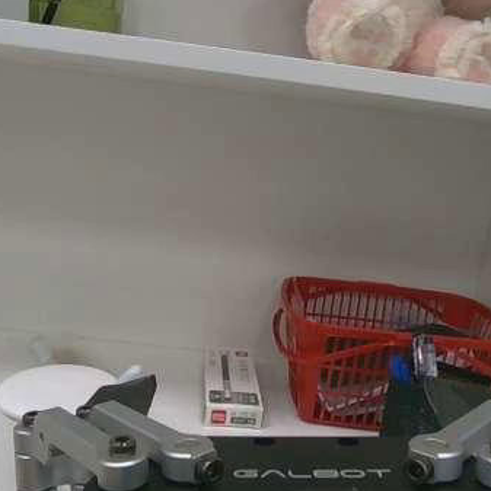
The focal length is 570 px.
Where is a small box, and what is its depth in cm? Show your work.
Pixel: (230, 389)
Edges: (204, 388), (260, 388)
Size in the image = 260 - 204 = 56 px
Physical size: about 5.6 cm
Depth = focal length * physical size / size in the image = 570 * 5.6 / 56 = 57.0 cm
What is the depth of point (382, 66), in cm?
45.7
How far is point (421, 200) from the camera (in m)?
0.67
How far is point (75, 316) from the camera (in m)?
0.69
